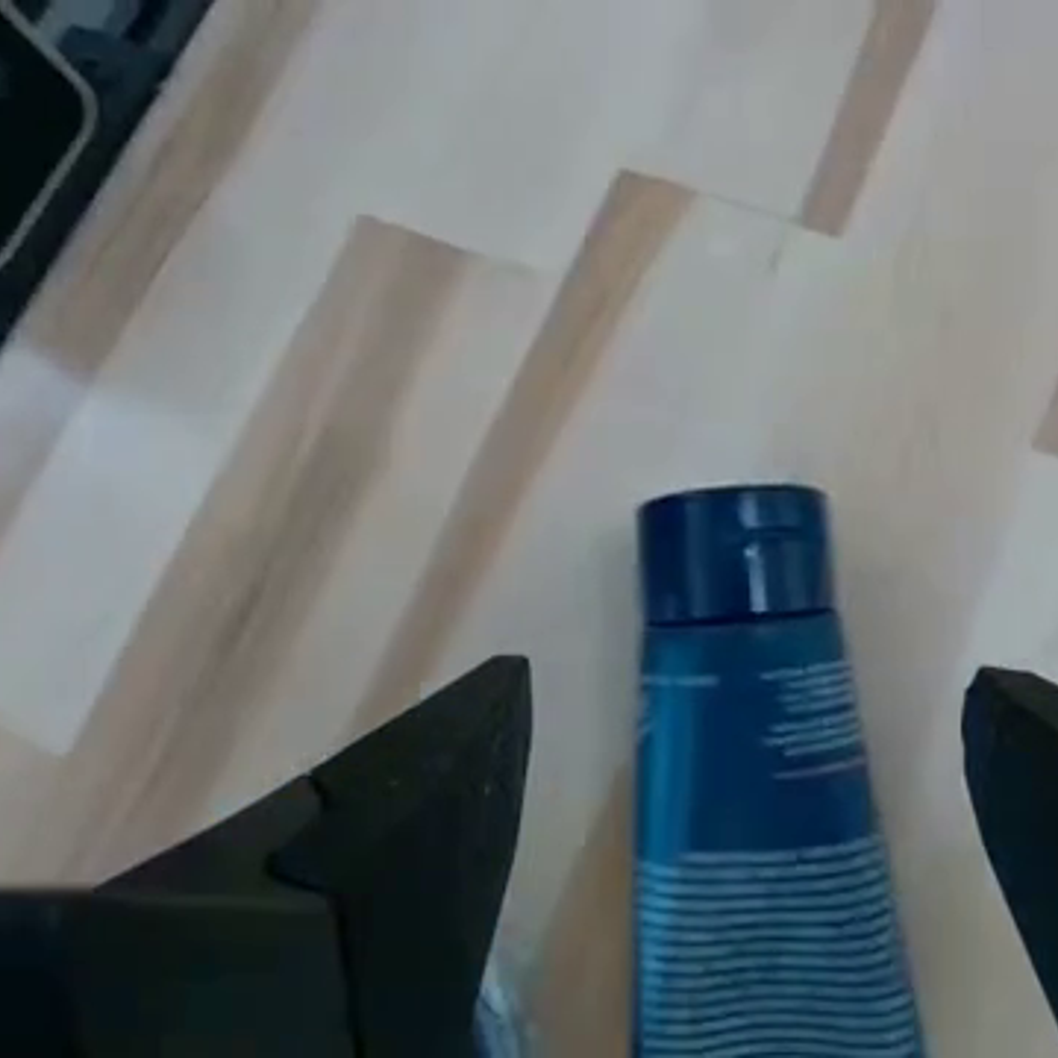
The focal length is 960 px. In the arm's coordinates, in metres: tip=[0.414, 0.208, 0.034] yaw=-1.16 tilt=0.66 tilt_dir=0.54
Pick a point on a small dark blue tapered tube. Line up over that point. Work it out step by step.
Small dark blue tapered tube: pixel (750, 736)
Spot straight below the gripper: (748, 712)
Gap right in the image ≈ 0.001 m
Gap up in the image ≈ -0.004 m
Image right, in the arm's axes = (cos(yaw), sin(yaw)) = (cos(-1.16), sin(-1.16)) = (0.399, -0.917)
Image up, in the arm's axes = (-sin(yaw), cos(yaw)) = (0.917, 0.399)
Move = gap right × image right + gap up × image up = 0.001 × (0.399, -0.917) + (-0.004) × (0.917, 0.399) = (-0.003, -0.003) m
Goal = tip + move = (0.414, 0.208) + (-0.003, -0.003) = (0.411, 0.205) m
Distance to move = √((-0.003)² + (-0.003)²) = 0.004 m
Lined up already (within 0.02 m)? 0.004 < 0.02, so yes
